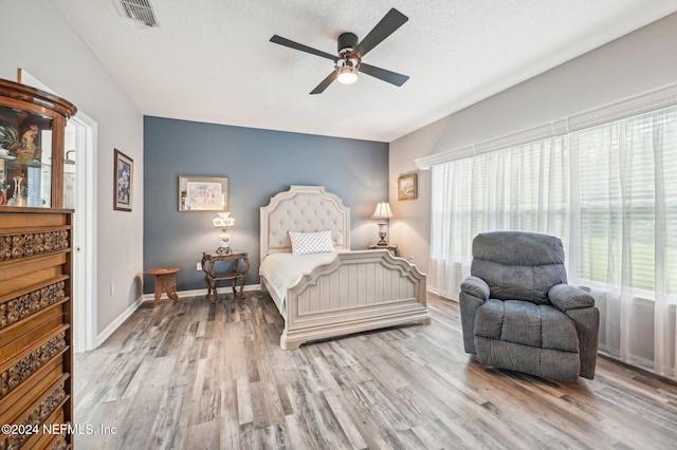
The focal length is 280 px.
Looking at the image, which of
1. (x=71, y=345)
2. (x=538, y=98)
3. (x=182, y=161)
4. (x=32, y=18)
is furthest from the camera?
(x=182, y=161)

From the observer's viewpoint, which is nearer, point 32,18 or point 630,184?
point 32,18

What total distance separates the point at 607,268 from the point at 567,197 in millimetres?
718

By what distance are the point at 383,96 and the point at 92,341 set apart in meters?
3.89

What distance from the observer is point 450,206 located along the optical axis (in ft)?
13.3

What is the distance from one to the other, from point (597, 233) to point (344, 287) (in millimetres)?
2340

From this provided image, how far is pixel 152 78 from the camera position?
9.71 ft

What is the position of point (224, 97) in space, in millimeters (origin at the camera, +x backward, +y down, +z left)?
(-3412, -1547, 1380)

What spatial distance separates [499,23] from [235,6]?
1946 millimetres

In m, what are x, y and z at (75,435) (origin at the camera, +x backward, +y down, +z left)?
(-1.52, 1.14, 1.43)

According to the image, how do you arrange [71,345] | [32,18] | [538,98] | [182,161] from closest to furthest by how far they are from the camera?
1. [71,345]
2. [32,18]
3. [538,98]
4. [182,161]

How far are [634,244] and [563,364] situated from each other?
1.21 meters

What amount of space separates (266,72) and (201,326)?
2772 millimetres

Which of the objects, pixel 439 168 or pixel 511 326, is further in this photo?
pixel 439 168

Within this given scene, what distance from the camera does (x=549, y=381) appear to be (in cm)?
203

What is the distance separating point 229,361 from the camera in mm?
2320

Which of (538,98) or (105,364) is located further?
(538,98)

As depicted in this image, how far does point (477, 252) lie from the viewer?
2836 millimetres

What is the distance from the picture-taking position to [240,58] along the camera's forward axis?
258 centimetres

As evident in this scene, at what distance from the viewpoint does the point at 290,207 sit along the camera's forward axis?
15.3 ft

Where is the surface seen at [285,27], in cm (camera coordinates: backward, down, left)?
(-218, -153, 41)

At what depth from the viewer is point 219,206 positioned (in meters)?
4.39

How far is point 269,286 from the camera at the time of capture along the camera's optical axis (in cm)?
377
